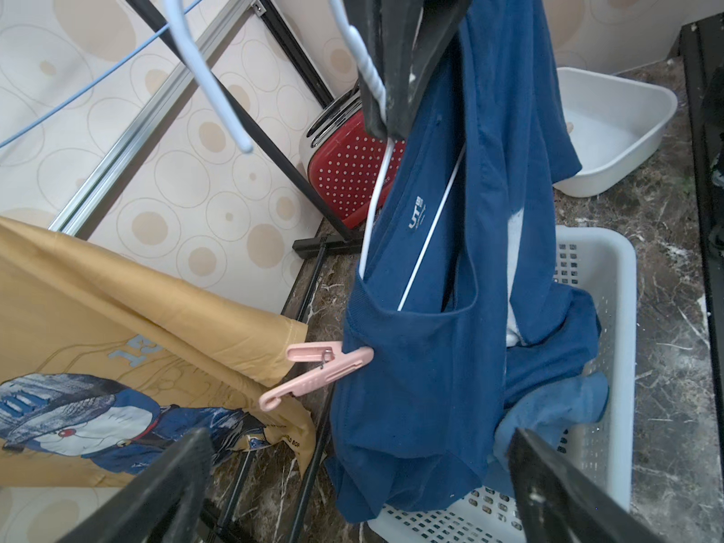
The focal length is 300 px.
Operator: can u tell if the pinkish clothespin is left or right of gripper
Robot: It's left for the pinkish clothespin.
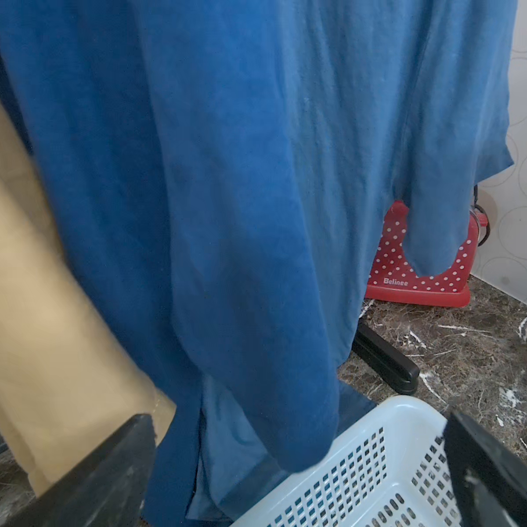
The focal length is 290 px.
Operator: can u tell if the basket at (x=380, y=481) is left or right of gripper
Robot: It's right for the basket at (x=380, y=481).
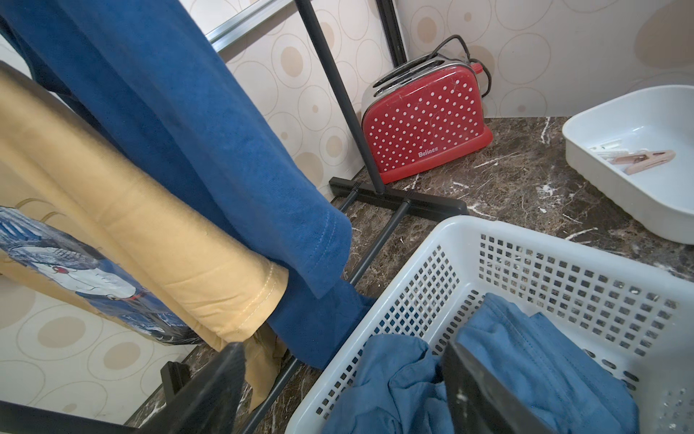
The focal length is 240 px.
Operator: can u tell if the white tray at (x=613, y=302) is left or right of gripper
Robot: It's right for the white tray at (x=613, y=302).
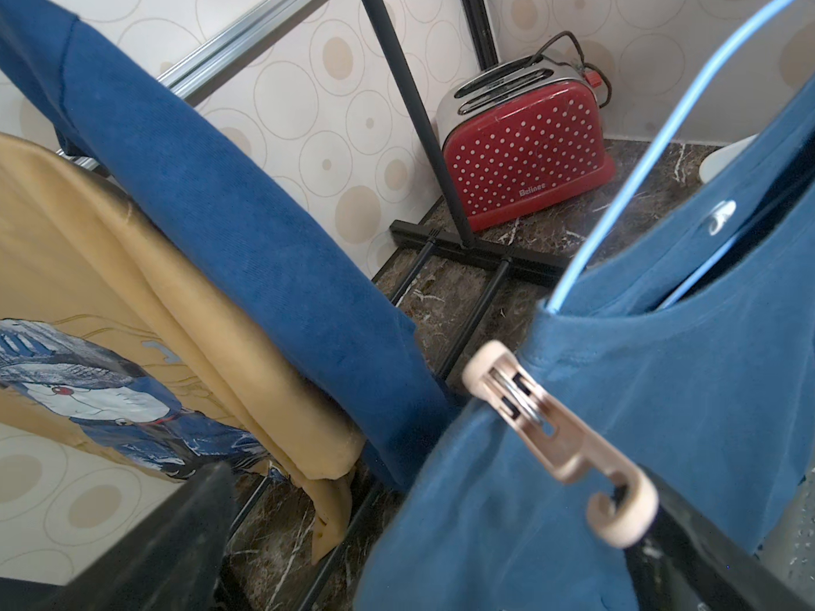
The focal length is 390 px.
Operator: can u tell if the tan clothespin at (x=521, y=403) is left or right of gripper
Robot: It's right for the tan clothespin at (x=521, y=403).
